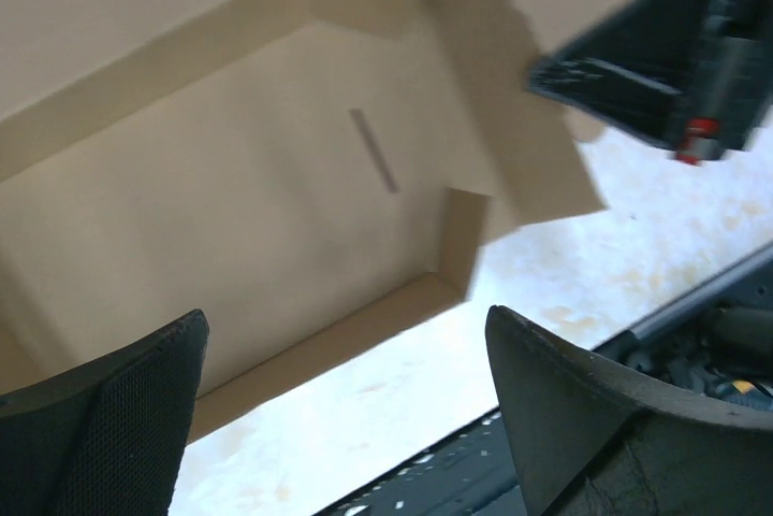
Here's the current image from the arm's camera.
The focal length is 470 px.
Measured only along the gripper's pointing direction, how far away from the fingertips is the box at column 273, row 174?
166 mm.
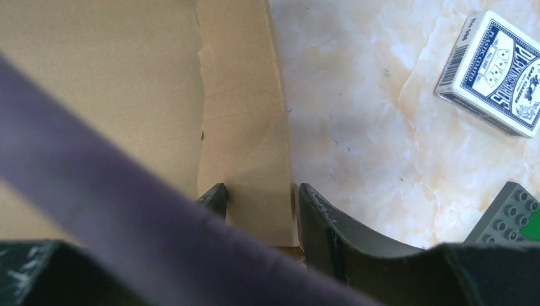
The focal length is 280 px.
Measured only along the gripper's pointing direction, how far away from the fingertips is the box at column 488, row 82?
96 mm.
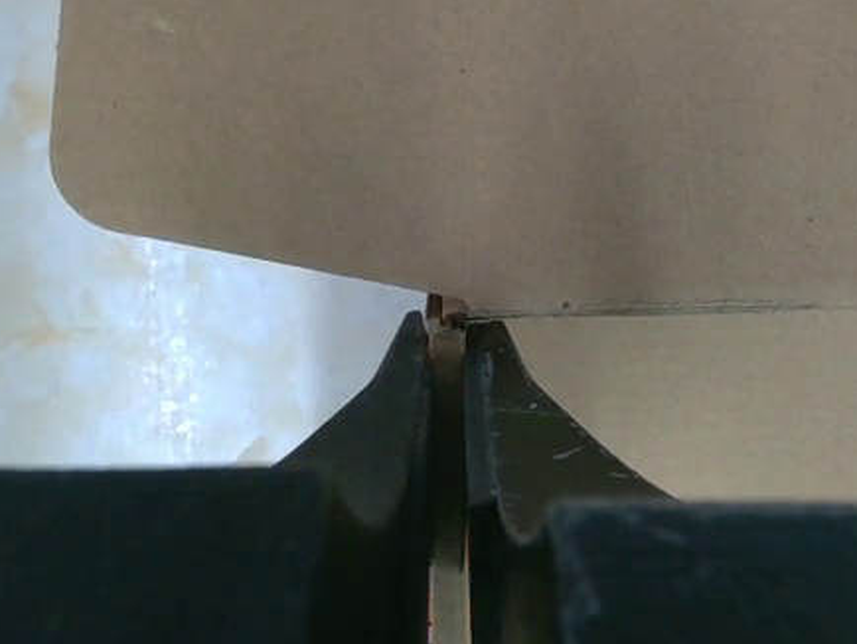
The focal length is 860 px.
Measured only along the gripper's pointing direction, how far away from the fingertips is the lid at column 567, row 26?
40 mm.
